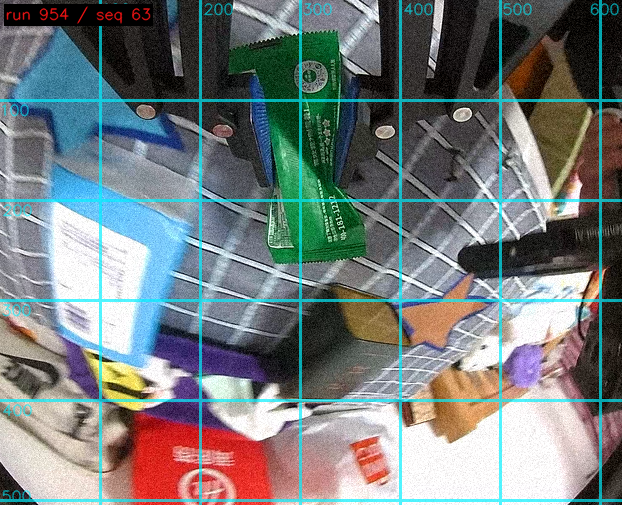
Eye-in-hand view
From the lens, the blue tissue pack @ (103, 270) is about 11 cm away.
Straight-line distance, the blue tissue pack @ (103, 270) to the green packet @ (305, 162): 12 cm.
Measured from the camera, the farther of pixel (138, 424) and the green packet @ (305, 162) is pixel (138, 424).
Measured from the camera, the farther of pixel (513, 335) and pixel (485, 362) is pixel (485, 362).
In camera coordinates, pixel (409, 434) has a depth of 66 cm.
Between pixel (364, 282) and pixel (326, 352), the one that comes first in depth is pixel (326, 352).
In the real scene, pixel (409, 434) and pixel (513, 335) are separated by 57 cm, point to point.
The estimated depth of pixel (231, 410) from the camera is 28 cm.
